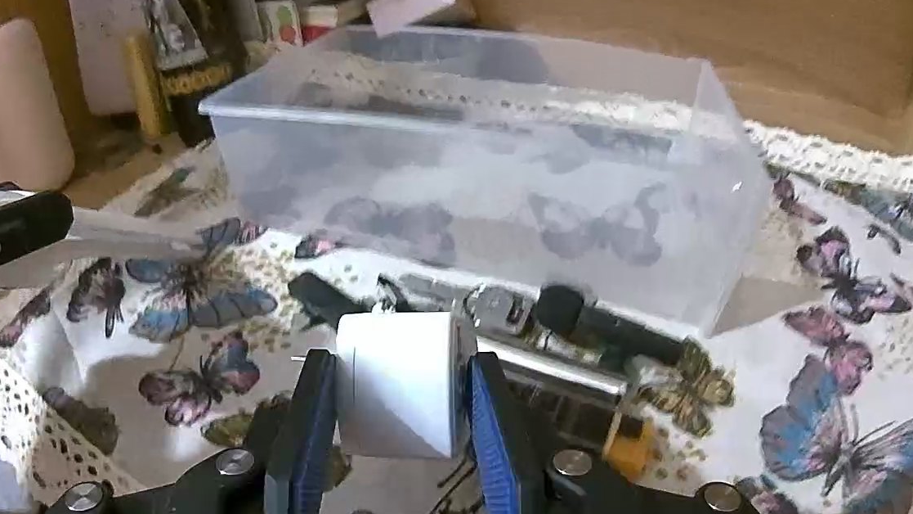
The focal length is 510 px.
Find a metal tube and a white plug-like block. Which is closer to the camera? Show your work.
Metal tube: at (562, 369), depth ≈ 17.3 cm
White plug-like block: at (402, 386), depth ≈ 11.0 cm
Depths: 11.0 < 17.3
Closer: white plug-like block
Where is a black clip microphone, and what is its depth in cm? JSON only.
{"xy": [608, 327], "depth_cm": 18.0}
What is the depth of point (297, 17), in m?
0.369
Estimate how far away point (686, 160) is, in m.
0.283
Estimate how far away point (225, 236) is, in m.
0.270
